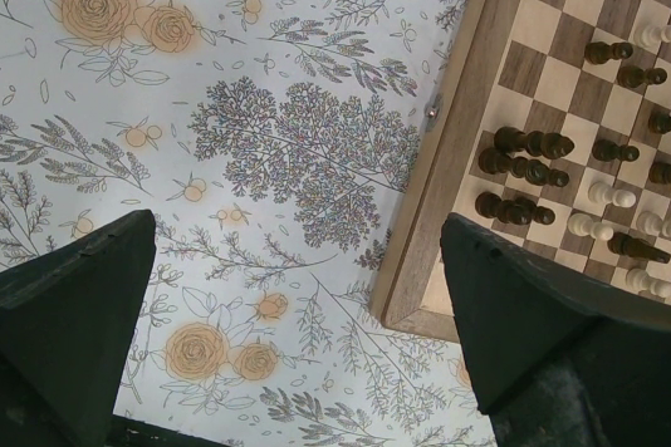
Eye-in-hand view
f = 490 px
(1) To be horizontally centred in the wrist-camera photo, does the floral cloth located at (202, 39) need to move right or left?
(A) right
(B) left
Solution: A
(2) Horizontal direction for moving the floral cloth located at (202, 39) to the board located at (520, 74)? (left/right)
(A) left
(B) right
Solution: B
